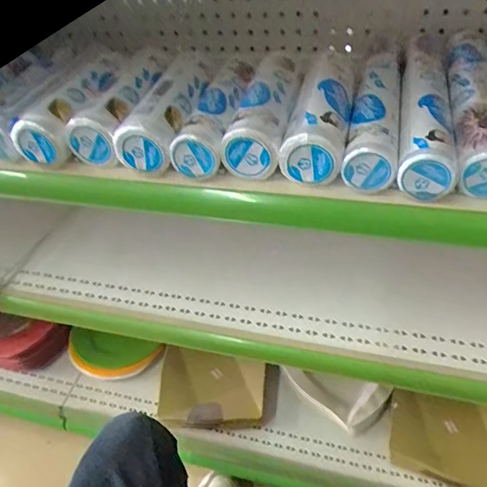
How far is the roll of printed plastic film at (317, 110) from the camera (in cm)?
44.1
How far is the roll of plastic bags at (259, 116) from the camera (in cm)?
46.1
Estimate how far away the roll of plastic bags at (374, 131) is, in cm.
44.7
